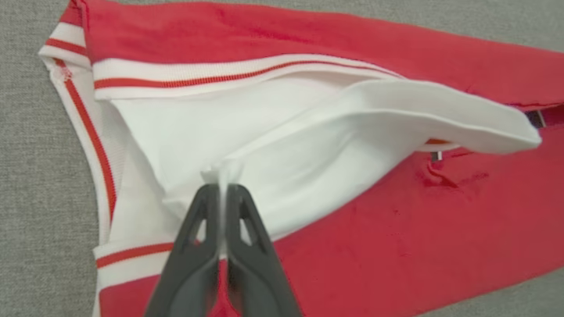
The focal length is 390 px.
closer to camera: the surface at 394,113 or the surface at 462,18?
A. the surface at 394,113 B. the surface at 462,18
A. the surface at 394,113

I need to know which of the surface at 322,229 and the surface at 77,201 is farther from the camera.
A. the surface at 77,201 B. the surface at 322,229
B. the surface at 322,229

So how far away from us is the white sleeve near 336,135 in this picture?
A. 36.8 cm B. 24.1 cm C. 56.3 cm D. 15.7 cm
D. 15.7 cm

Which is the far one, the surface at 66,19 or the surface at 562,194?
A. the surface at 562,194 B. the surface at 66,19
A. the surface at 562,194

What's the camera's distance to the surface at 529,204?
A. 25.4 cm B. 13.0 cm
A. 25.4 cm

Next, the distance between the surface at 77,201 and the white sleeve near 336,135.
A. 11.0 cm B. 18.5 cm C. 6.6 cm
A. 11.0 cm

